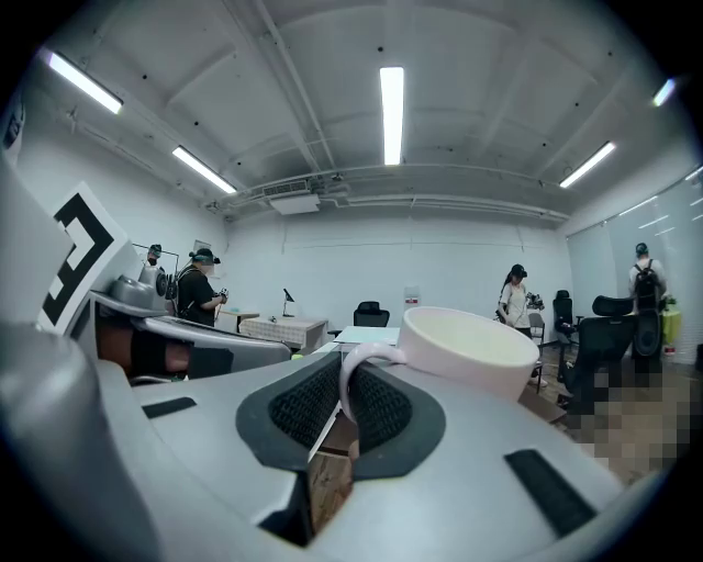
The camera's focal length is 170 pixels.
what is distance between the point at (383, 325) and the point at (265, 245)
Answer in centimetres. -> 301.2 cm.
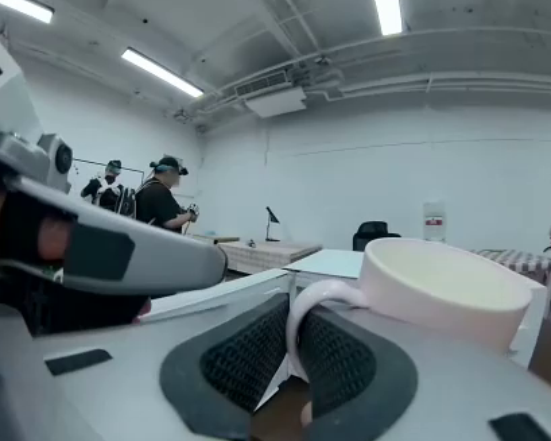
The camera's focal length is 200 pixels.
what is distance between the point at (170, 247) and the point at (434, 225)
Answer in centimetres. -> 270.0 cm.
